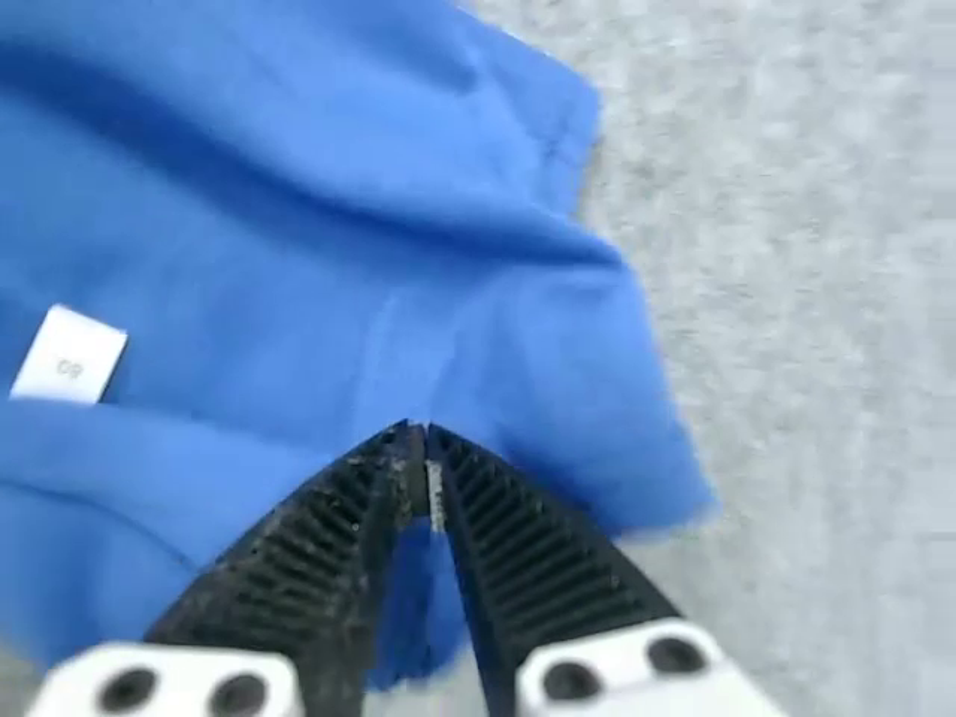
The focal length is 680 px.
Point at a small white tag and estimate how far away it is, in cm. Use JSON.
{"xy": [70, 359], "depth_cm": 14.3}
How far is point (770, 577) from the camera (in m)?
0.200
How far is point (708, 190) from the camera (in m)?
0.179
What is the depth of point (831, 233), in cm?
18.8
